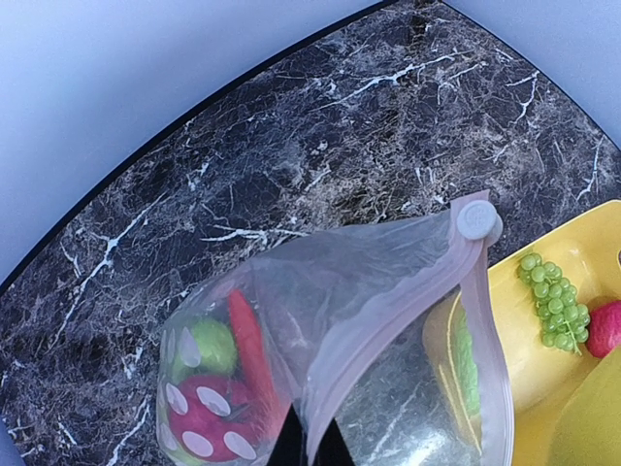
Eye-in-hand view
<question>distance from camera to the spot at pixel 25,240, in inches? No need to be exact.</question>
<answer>Approx. 15 inches</answer>
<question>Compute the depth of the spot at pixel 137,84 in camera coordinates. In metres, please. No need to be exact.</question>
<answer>Approx. 0.38 metres</answer>
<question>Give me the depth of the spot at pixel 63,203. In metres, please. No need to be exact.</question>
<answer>Approx. 0.41 metres</answer>
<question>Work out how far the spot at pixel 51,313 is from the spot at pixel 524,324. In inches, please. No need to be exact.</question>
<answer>Approx. 25 inches</answer>
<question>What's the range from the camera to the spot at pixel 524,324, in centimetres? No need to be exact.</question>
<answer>Approx. 33 centimetres</answer>
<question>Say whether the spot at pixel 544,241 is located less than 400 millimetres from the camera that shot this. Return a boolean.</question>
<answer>True</answer>
